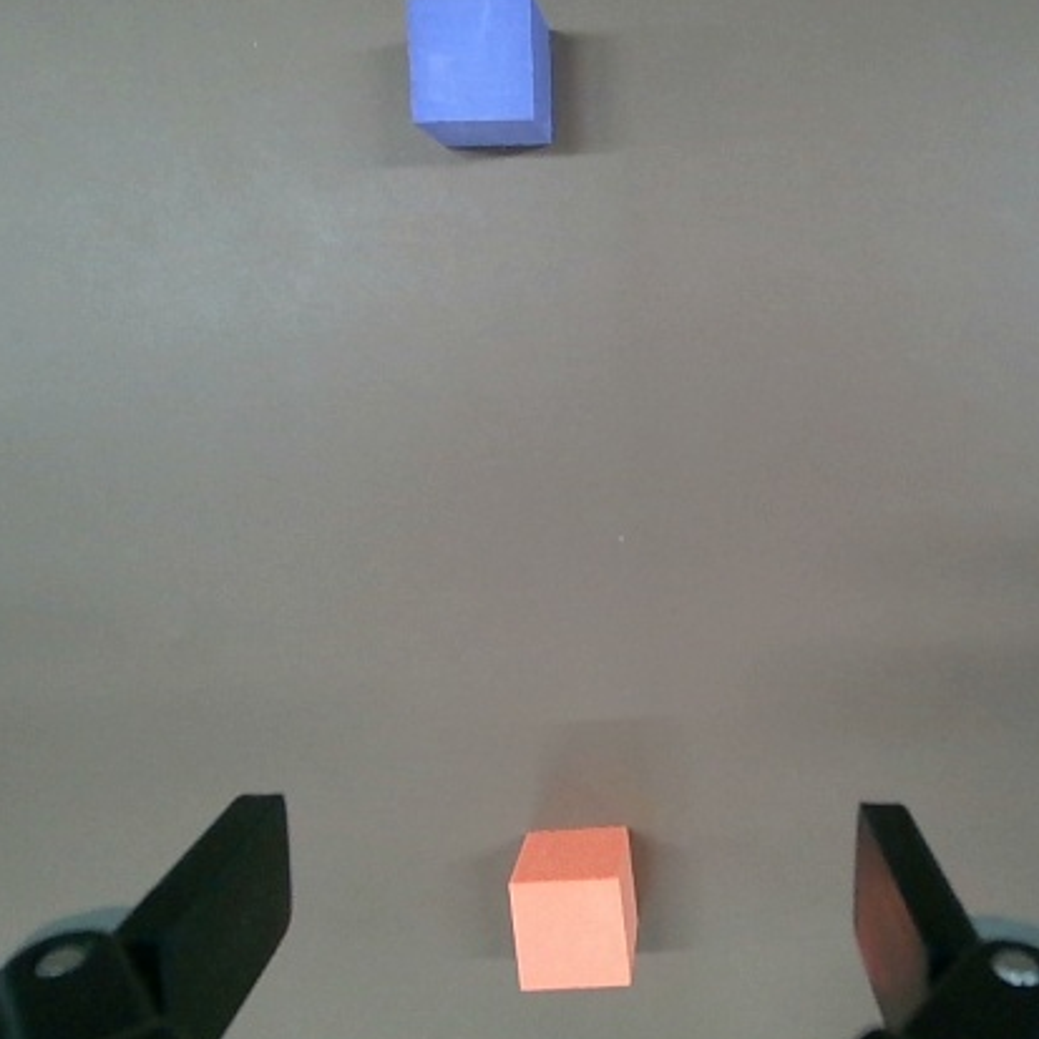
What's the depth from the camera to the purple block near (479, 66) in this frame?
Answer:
~0.461m
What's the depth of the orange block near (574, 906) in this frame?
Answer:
~0.517m
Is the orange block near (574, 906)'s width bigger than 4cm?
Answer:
yep
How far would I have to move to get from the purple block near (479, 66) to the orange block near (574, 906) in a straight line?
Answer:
~0.430m
